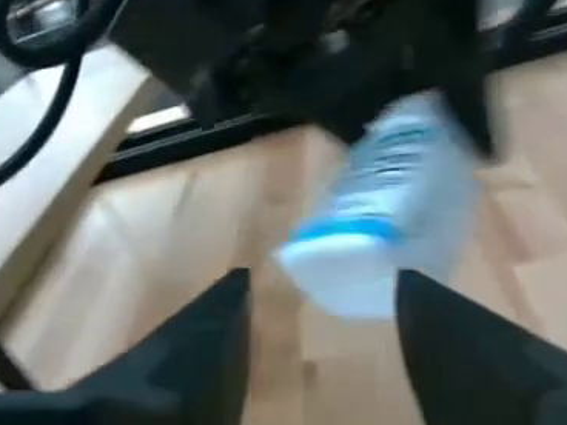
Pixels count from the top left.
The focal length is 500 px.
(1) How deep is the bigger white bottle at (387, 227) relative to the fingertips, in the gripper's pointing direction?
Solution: 1.3 in
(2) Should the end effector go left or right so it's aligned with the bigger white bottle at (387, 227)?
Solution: right
